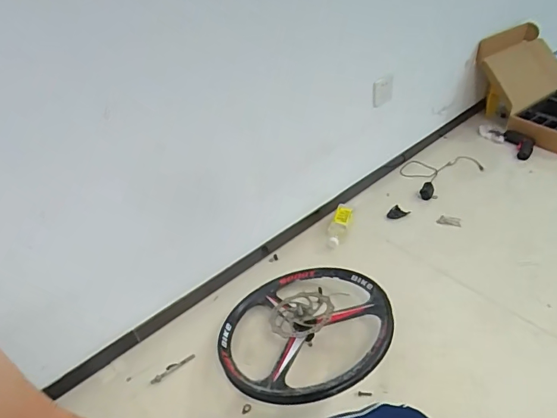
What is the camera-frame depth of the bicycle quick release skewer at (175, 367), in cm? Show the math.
Edge pixels: (150, 383), (193, 353)
Actual span across the line of sight ≈ 12.5 cm
Apparent span = √((193 − 150)² + (383 − 353)²) = 52 px
Focal length ≈ 440 px
Distance from the camera = focal length × actual span ÷ apparent span = 440 × 12.5 ÷ 52 = 105.8 cm
